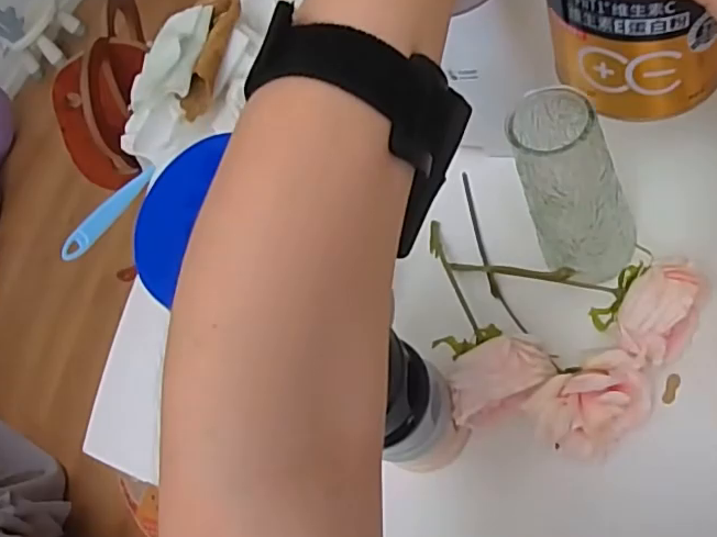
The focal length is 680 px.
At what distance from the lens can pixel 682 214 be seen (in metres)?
0.468

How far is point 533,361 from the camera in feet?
1.419

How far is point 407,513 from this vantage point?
47.6cm

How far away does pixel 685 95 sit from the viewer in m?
0.409

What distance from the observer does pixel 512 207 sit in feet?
1.805

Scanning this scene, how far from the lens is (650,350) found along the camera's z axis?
0.405 m

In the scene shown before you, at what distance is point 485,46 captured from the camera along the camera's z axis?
0.475m

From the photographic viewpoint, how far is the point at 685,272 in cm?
40.8

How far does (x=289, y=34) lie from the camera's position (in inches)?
7.83
